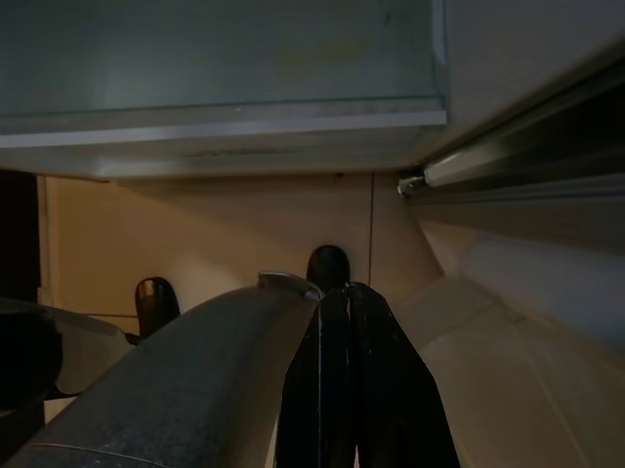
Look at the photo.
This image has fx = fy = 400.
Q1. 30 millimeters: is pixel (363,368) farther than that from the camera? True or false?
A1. true

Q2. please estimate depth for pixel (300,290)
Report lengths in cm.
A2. around 32.6 centimeters

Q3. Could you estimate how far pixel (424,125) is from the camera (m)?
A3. around 0.334 meters

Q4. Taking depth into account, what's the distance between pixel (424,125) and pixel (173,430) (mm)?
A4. around 292 millimeters

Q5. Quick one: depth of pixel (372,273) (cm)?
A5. around 67.1 centimeters

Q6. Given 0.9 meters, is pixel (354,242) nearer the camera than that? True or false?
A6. true

